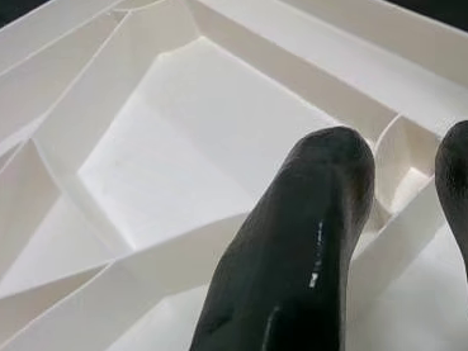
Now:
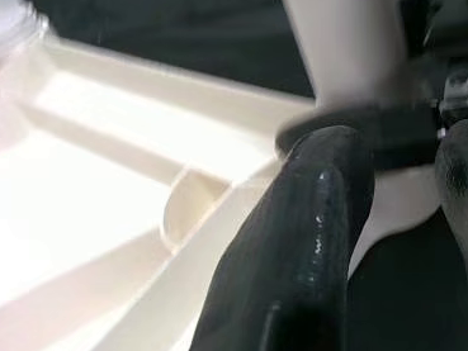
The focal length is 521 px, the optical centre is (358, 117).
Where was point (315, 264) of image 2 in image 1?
on the gripper
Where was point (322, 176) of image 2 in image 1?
on the gripper
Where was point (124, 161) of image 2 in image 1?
[297, 84]
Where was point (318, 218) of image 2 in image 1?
on the gripper
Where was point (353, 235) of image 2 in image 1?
on the gripper
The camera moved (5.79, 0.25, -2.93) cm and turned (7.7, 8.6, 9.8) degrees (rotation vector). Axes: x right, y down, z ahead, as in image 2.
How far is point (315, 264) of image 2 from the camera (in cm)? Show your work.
Same point in image 1: it moves with the camera, so can't triangulate
Estimated depth ≈ 6.2 cm
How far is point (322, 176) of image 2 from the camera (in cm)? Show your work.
Same point in image 1: it moves with the camera, so can't triangulate
Estimated depth ≈ 7.5 cm
